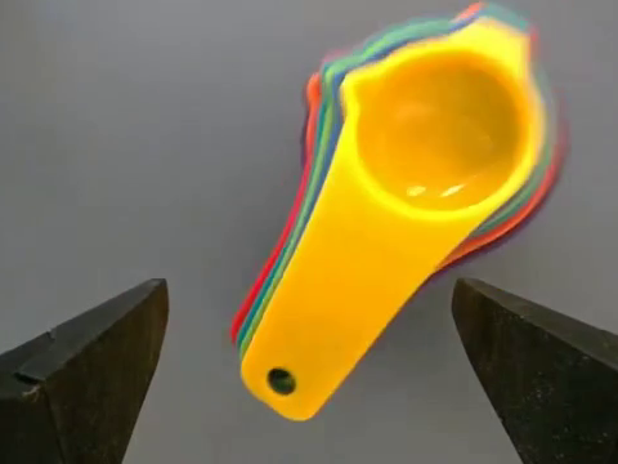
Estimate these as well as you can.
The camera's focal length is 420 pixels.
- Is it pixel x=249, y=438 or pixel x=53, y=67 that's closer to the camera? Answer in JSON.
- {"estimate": "pixel x=249, y=438"}
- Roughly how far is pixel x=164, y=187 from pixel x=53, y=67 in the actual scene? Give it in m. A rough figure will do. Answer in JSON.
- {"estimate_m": 0.11}
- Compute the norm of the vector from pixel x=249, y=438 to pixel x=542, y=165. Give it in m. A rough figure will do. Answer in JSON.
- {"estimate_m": 0.18}
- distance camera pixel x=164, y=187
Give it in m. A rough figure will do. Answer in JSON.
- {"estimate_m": 0.22}
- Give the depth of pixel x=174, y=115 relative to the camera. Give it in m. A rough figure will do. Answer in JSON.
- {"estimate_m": 0.22}
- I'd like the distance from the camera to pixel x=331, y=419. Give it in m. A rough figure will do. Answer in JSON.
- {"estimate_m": 0.19}
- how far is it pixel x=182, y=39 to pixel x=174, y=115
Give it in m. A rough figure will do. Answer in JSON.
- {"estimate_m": 0.04}
